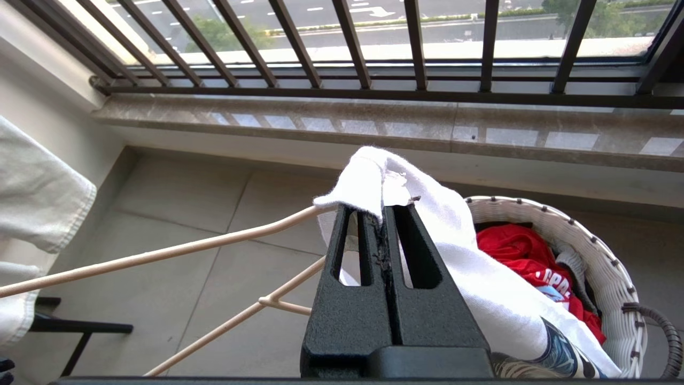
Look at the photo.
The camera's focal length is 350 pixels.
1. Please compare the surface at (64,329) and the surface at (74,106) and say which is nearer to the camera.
The surface at (64,329).
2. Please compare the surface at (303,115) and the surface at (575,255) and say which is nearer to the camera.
The surface at (575,255).
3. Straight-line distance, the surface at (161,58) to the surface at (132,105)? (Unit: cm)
21.0 cm.
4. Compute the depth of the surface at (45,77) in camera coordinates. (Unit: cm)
114.6 cm.
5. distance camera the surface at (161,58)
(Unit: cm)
110.2 cm.
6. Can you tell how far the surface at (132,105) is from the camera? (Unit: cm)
118.2 cm.
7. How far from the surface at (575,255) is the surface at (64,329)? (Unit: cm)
123.6 cm.
